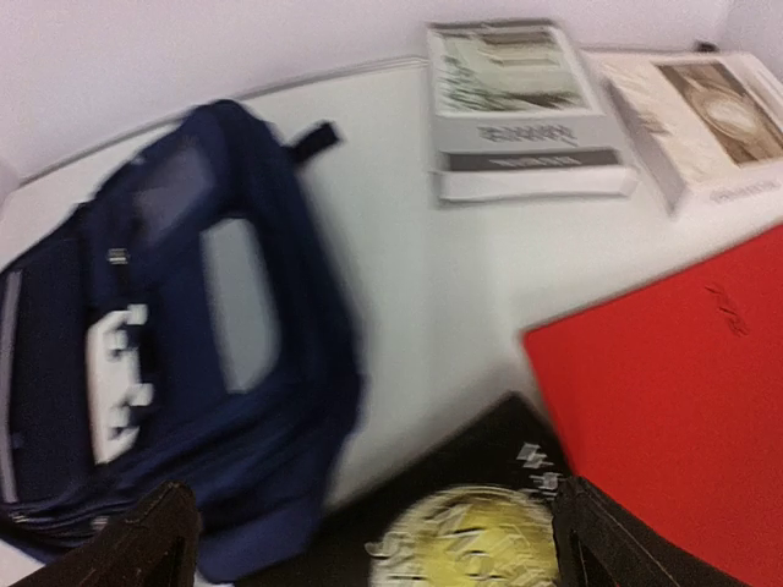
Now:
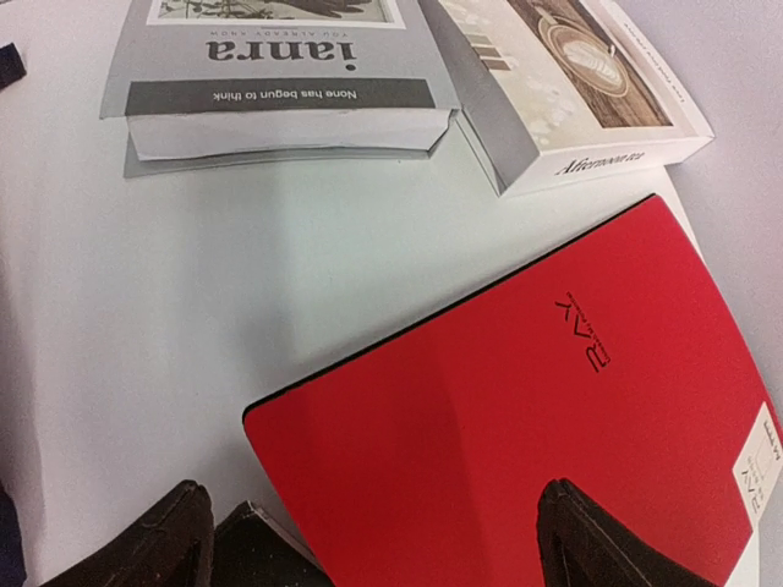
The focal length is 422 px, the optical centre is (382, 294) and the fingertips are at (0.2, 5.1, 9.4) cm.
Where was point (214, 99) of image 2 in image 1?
[491, 163]
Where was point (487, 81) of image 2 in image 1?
[654, 144]
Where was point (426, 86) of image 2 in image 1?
[615, 152]
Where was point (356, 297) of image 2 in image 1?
[581, 281]
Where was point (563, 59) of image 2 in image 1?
[708, 119]
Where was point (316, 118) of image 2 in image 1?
[551, 174]
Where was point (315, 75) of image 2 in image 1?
[548, 147]
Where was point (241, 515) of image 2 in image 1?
[506, 397]
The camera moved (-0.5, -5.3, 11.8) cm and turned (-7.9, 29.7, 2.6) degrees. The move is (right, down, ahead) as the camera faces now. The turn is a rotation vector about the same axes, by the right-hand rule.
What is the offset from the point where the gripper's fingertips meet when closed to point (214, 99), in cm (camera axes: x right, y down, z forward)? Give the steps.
In image 1: (491, 163)
Lens distortion: too large to triangulate
Depth ~ 14.8 cm
Right of the camera ~ -6.7 cm
Down from the camera ~ -7.8 cm
Offset = (right, down, depth) - fingertips = (-6.7, -7.8, 14.8) - (0.2, 5.1, 9.4) = (-6.9, -12.9, 5.4) cm
If I closed now, would that point be between the fingertips? no
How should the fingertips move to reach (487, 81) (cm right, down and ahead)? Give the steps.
In image 1: (654, 144)
Lens distortion: too large to triangulate
Depth ~ 19.4 cm
Right of the camera ~ 5.4 cm
Down from the camera ~ -11.0 cm
Offset = (right, down, depth) - fingertips = (5.4, -11.0, 19.4) - (0.2, 5.1, 9.4) = (5.2, -16.1, 10.0) cm
If I closed now, would that point be between the fingertips? no
